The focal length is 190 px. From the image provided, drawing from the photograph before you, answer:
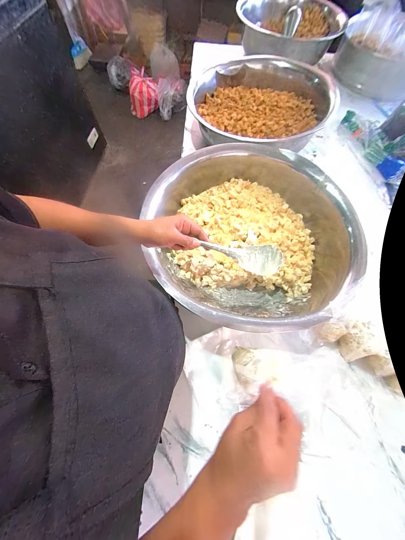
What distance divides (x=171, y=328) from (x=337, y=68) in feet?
5.39

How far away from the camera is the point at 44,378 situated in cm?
13.9

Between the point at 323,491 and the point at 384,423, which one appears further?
the point at 384,423

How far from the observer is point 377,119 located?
95.8 cm

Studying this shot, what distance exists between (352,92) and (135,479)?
1804mm

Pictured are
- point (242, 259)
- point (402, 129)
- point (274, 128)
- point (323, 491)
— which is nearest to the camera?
point (242, 259)

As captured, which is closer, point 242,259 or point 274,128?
point 242,259

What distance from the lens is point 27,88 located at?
1.27 meters

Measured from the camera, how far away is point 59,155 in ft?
5.01

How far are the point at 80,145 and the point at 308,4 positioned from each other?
179.5 cm

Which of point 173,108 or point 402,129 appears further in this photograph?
point 173,108

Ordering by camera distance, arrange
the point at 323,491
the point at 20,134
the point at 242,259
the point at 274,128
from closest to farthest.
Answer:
the point at 242,259, the point at 323,491, the point at 274,128, the point at 20,134

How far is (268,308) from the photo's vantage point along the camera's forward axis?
536 millimetres

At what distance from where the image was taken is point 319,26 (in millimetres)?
1044

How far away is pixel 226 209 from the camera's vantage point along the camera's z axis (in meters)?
0.56

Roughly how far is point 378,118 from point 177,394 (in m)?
1.53

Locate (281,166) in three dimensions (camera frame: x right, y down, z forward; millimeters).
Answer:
(250, -328, 595)

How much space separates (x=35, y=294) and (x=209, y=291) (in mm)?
444

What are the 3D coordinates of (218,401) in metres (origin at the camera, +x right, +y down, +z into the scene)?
(0.040, 0.334, 0.475)

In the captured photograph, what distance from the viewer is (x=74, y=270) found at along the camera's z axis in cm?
18.9

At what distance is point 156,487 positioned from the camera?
16.03 inches

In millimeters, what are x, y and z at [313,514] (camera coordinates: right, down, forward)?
(242, 531, 407)

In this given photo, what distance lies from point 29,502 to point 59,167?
6.823 feet
